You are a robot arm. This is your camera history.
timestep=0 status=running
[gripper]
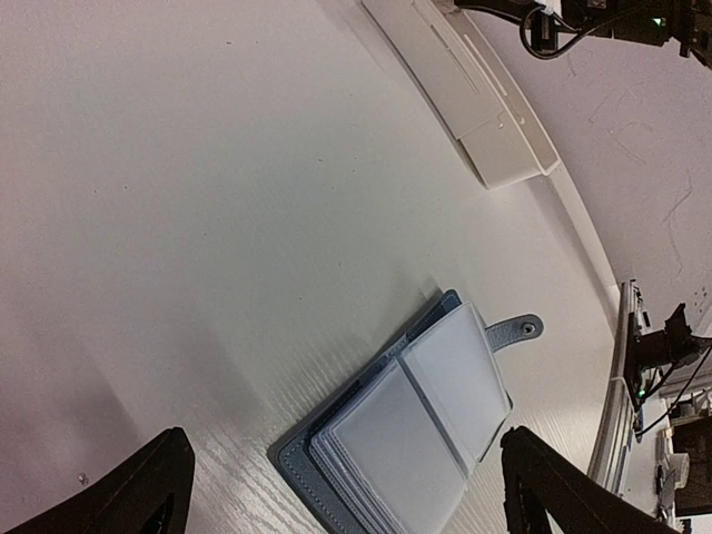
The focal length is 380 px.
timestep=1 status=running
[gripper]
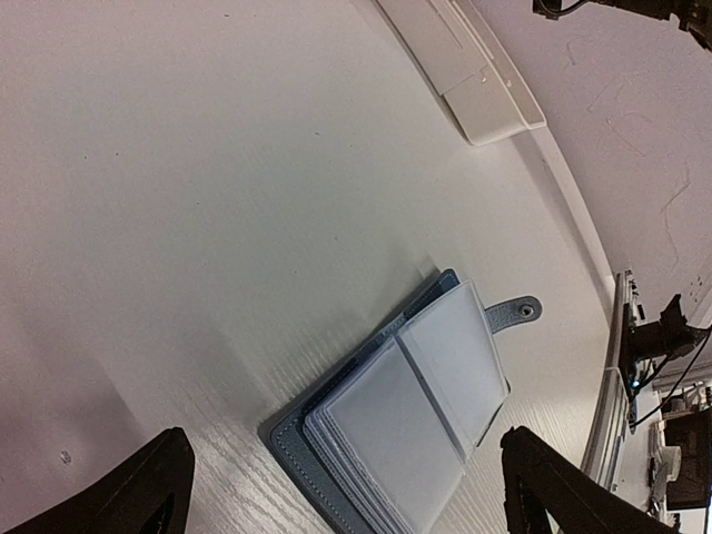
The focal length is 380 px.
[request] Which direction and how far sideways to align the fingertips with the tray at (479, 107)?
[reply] Probably 4.7 inches to the right.
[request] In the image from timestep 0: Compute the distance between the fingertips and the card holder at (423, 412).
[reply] Roughly 4.3 inches.
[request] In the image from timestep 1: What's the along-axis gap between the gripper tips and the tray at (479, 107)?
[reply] About 11.0 inches along the axis.
